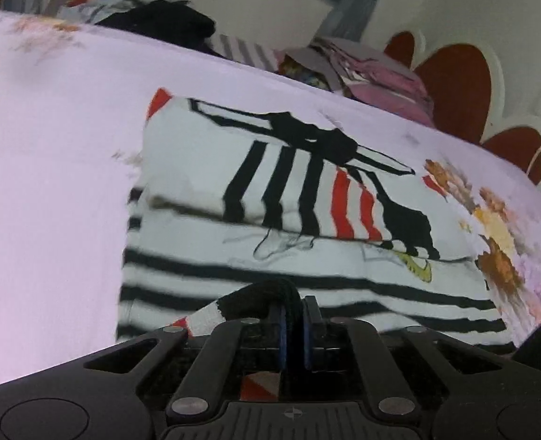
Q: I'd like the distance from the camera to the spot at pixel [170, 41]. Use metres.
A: Roughly 1.09 m.
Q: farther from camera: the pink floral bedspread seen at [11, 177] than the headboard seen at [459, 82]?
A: No.
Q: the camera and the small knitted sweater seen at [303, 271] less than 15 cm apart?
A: No.
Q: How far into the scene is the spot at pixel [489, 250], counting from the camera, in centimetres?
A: Roughly 51 cm.
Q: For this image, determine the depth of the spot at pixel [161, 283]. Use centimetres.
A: Roughly 25 cm.
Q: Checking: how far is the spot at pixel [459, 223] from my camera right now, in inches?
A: Roughly 21 in.
